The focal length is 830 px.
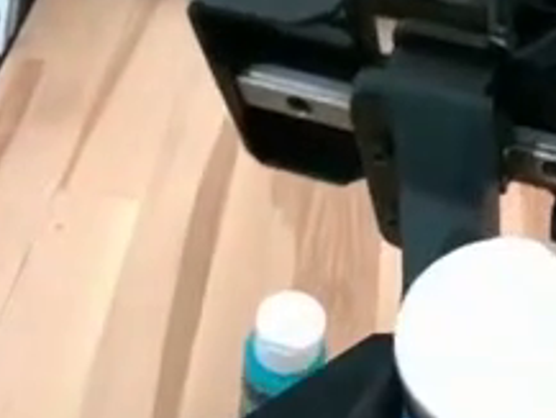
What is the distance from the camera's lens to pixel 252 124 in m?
0.213

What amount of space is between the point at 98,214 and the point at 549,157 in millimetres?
353

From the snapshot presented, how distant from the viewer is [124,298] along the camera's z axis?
1.492 feet

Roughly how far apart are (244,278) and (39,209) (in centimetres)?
11.4

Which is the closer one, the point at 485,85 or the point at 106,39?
the point at 485,85

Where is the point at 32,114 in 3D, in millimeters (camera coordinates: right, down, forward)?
(-136, -55, 533)

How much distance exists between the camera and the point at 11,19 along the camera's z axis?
570mm

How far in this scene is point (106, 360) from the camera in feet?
1.416

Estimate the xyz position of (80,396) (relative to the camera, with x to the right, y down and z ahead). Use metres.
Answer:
(-0.088, 0.087, 0.419)

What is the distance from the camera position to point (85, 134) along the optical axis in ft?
1.726

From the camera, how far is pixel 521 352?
0.301 ft

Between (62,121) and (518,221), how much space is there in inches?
10.89

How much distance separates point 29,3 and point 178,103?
0.126 metres

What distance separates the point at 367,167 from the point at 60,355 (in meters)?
0.292

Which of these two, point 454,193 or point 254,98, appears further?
point 254,98

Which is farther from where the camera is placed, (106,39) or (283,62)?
(106,39)

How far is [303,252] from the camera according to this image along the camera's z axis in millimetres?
482

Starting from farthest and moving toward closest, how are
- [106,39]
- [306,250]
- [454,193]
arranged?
[106,39]
[306,250]
[454,193]

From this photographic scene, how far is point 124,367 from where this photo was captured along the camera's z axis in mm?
430

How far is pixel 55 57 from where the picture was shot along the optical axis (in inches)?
22.29

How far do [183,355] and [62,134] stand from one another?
0.535 feet

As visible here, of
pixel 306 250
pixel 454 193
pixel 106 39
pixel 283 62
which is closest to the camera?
pixel 454 193

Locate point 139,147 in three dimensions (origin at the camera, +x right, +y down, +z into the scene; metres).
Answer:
(-0.076, -0.036, 0.523)
